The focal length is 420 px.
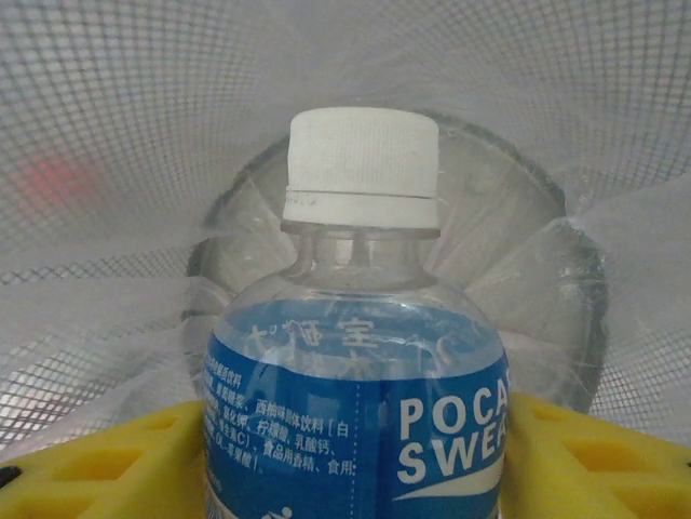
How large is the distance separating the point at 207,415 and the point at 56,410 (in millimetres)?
106

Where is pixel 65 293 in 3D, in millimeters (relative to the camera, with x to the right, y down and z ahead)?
(-93, 11, 138)

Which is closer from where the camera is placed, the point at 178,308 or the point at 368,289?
the point at 368,289

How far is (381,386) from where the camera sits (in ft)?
0.20

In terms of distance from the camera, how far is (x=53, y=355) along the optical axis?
0.14 metres

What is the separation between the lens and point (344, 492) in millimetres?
61

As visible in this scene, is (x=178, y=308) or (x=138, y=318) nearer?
(x=138, y=318)

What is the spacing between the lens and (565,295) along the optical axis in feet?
0.71

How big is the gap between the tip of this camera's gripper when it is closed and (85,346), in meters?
0.12

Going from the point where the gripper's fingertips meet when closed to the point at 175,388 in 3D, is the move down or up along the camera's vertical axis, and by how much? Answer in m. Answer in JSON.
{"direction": "down", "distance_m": 0.030}

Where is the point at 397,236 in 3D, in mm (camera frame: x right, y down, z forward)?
(10, -4, 79)

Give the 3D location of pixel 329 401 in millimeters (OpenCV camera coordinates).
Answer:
(-2, 20, 61)

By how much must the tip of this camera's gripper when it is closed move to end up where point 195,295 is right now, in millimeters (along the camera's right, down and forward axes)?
(-84, -16, 138)

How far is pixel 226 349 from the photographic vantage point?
0.07 meters

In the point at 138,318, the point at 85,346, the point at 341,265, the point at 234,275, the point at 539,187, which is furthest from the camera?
the point at 234,275

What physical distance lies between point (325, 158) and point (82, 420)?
0.473ft

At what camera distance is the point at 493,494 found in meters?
0.07

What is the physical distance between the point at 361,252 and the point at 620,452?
55 millimetres

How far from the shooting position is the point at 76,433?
0.15 m

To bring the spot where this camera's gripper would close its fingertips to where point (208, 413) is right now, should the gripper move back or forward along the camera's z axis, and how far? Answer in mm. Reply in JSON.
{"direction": "back", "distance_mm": 19}

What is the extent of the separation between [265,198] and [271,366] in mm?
170

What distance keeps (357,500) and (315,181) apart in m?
0.05

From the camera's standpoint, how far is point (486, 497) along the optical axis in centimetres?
7.0

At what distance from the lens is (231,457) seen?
0.07 meters

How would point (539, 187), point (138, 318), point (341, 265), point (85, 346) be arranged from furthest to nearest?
point (539, 187), point (138, 318), point (85, 346), point (341, 265)

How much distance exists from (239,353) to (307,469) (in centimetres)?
2.1

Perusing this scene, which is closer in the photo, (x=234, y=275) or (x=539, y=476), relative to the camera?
(x=539, y=476)
